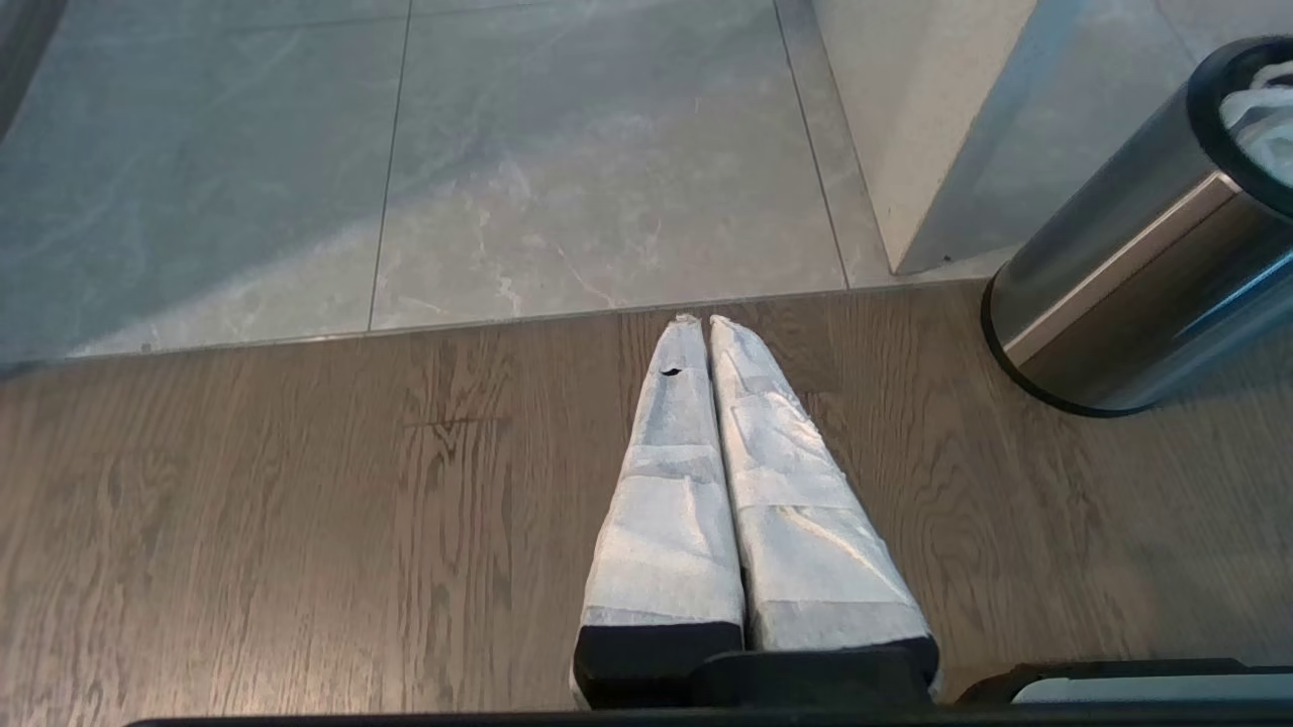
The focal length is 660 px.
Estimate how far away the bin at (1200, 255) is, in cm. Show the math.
True size ≈ 19.7 cm
Opposite edges: (1106, 163), (1271, 323)
Size in the image = √((1271 − 1106)² + (323 − 163)²) = 230 px
Depth = focal length × true size / size in the image = 660 × 19.7 / 230 = 56.5 cm
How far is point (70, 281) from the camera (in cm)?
86.9
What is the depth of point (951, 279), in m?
0.834
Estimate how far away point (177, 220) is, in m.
0.909
